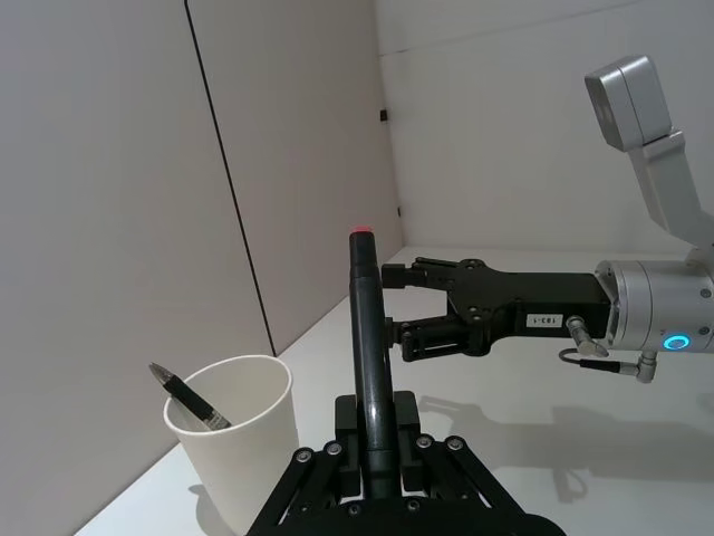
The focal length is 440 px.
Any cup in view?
yes
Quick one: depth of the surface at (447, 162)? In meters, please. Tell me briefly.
Roughly 0.750 m.
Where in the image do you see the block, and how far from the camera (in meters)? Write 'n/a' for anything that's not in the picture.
n/a
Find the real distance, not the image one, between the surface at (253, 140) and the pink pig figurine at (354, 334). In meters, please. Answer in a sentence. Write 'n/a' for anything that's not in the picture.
n/a
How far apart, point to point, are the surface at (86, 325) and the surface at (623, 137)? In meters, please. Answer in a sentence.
I get 0.399 m.
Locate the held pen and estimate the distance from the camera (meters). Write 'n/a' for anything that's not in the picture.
(366, 334), 0.177 m
